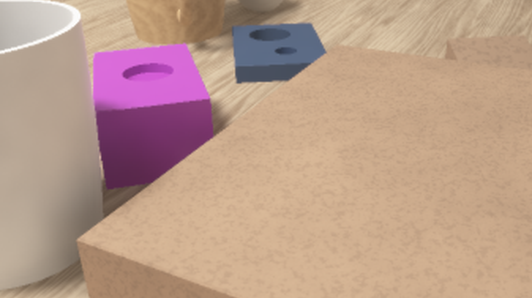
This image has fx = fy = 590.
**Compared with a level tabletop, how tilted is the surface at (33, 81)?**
Approximately 89°

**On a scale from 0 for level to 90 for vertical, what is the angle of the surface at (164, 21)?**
Approximately 81°

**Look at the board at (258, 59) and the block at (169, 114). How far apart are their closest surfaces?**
Approximately 4.3 cm

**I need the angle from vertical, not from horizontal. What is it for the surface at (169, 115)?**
Approximately 0°

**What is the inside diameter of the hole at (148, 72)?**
Approximately 2.5 cm

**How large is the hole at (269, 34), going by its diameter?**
Approximately 3.1 cm

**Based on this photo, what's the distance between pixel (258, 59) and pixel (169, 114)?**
Approximately 14.0 cm

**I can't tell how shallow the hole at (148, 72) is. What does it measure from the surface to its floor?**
Approximately 0.5 cm

